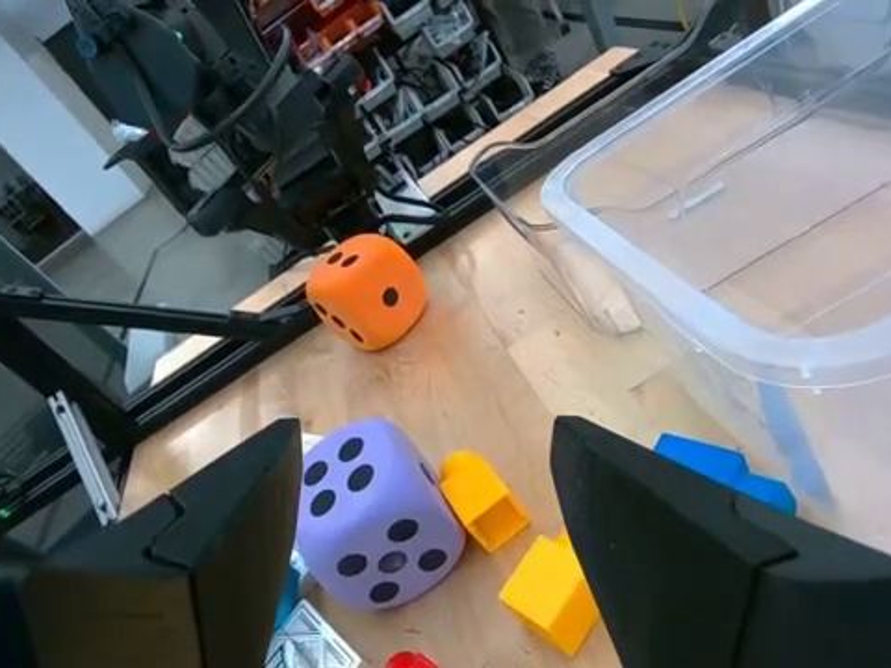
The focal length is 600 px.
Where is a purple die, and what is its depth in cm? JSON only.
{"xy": [377, 526], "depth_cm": 31.3}
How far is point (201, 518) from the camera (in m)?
0.07
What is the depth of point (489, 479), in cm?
34.0
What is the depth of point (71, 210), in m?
4.85
